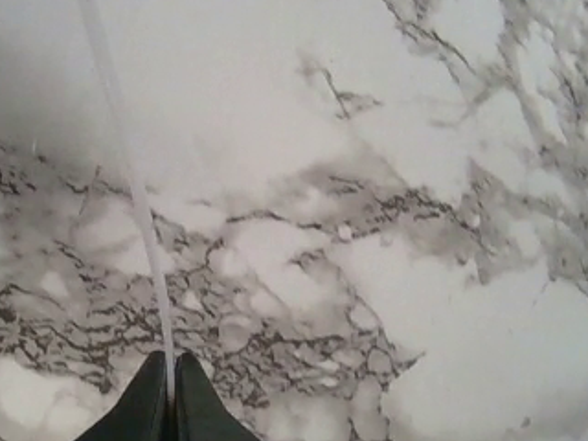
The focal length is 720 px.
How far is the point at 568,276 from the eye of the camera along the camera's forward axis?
321mm

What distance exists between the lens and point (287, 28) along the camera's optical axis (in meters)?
0.214

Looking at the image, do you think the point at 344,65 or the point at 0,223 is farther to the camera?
the point at 344,65

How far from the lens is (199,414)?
0.105 meters

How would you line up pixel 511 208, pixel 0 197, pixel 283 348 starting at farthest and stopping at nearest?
pixel 511 208
pixel 283 348
pixel 0 197

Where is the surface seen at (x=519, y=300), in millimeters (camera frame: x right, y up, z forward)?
(88, -32, 299)

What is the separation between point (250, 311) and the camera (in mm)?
211

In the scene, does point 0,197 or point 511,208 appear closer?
point 0,197

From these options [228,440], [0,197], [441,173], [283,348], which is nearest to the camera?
[228,440]

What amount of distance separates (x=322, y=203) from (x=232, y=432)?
0.135 m

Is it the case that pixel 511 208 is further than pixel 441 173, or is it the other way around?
pixel 511 208

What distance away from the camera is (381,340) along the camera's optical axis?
0.249 m

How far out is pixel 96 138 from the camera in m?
0.176

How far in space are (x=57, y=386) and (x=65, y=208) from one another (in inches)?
1.77

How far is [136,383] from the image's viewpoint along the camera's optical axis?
0.120 metres

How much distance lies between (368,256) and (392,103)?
0.050 meters

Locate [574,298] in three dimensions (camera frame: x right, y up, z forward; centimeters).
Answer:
(11.8, -3.4, 32.5)

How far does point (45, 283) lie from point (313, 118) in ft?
0.316

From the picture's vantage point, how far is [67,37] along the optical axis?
17.0cm

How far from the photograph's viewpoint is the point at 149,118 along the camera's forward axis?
18.6 centimetres

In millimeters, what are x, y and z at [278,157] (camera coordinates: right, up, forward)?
(-5, 18, 214)

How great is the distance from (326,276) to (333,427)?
5.1 cm

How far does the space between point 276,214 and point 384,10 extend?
0.250 feet
